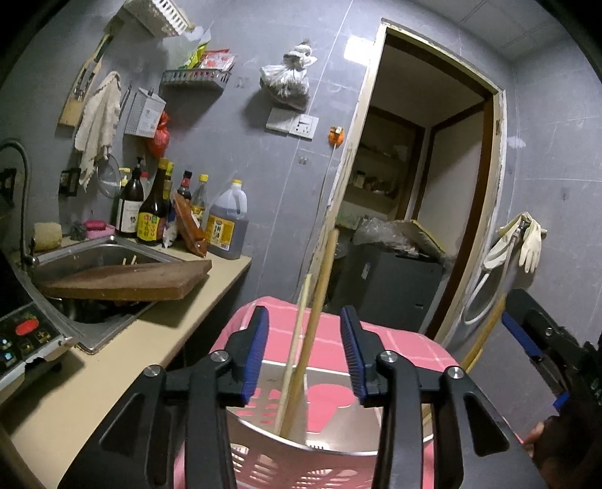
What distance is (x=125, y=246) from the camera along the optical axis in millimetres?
537

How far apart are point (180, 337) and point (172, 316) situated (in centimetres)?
5.7

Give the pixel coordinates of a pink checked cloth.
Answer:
[395, 346]

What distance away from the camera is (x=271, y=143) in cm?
74.0

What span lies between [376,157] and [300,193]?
5.179 ft

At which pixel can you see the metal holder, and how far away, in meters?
[331,380], 0.167 meters

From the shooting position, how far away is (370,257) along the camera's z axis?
1310 millimetres

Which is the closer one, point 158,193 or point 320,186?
point 158,193

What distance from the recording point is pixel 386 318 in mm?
1276

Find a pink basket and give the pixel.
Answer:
(286, 474)

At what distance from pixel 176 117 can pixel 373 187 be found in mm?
1788

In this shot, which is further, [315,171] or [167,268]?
[315,171]

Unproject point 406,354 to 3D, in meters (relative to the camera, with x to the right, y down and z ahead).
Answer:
(0.219, 0.212, 0.417)

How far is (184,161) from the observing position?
0.745 meters

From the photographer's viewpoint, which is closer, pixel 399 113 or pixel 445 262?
pixel 445 262

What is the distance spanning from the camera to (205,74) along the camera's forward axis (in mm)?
572

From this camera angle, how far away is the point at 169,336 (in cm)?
29.3

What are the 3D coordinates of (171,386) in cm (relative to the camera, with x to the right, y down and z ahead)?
(-4.7, 4.7, 6.3)

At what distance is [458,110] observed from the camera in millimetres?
1254

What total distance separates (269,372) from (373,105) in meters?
2.365
